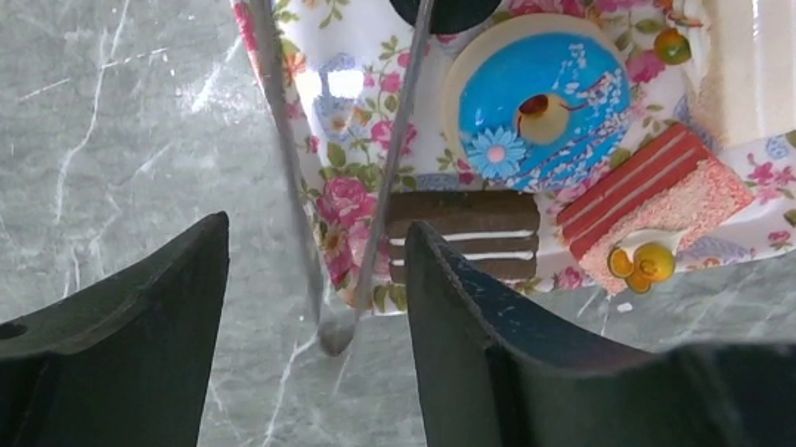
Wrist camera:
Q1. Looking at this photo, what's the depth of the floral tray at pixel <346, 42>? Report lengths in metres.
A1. Depth: 0.235 metres.

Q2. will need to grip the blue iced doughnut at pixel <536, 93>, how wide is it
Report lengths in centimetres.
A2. Roughly 6.5 centimetres.

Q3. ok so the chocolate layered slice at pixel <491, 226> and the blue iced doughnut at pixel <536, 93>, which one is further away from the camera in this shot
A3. The chocolate layered slice is more distant.

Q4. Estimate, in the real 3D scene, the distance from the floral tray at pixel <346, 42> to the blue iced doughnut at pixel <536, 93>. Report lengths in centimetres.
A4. roughly 7.7 centimetres

